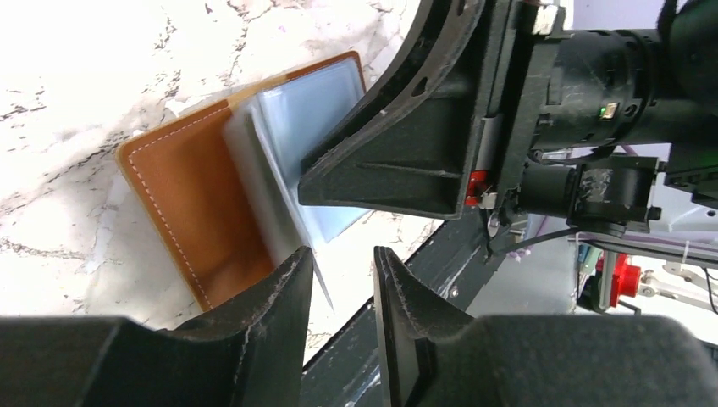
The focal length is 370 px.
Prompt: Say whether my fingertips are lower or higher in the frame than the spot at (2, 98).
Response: lower

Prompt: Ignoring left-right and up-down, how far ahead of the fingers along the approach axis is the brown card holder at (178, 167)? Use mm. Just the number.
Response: 35

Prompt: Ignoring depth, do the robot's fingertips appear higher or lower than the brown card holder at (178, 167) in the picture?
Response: lower

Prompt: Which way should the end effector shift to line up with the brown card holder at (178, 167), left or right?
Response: left

